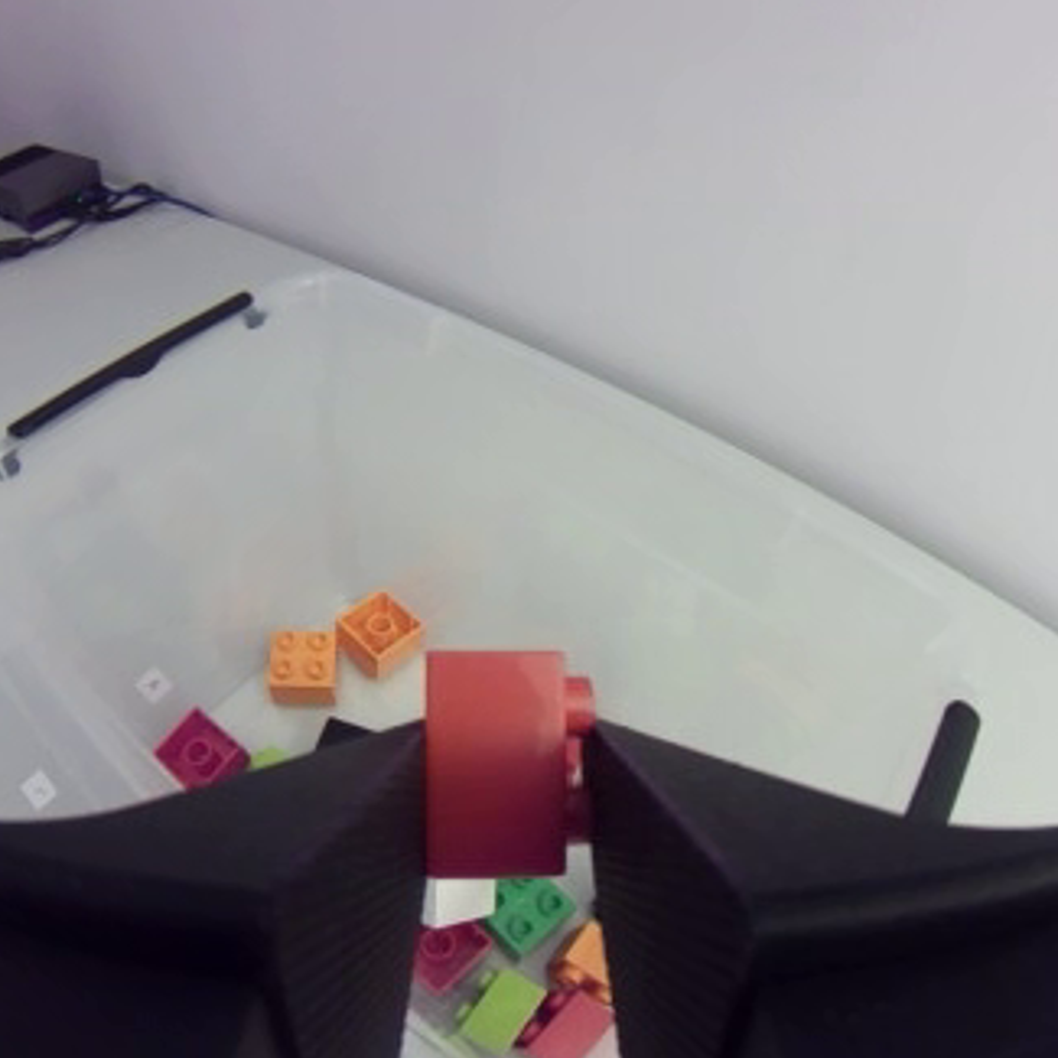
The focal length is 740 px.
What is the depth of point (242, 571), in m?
0.316
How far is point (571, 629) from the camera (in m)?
0.291
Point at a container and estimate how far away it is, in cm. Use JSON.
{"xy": [164, 483], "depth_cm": 26.0}
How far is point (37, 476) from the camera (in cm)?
21.0
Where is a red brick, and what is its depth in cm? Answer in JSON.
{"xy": [502, 760], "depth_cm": 10.0}
